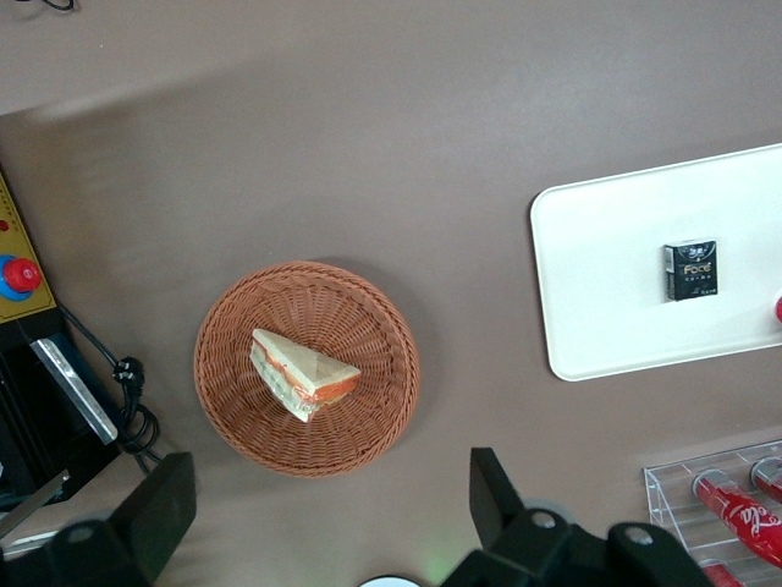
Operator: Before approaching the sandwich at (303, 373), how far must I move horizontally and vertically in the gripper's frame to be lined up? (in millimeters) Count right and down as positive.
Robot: (-90, 96)
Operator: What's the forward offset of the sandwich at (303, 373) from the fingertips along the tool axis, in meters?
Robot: 0.375
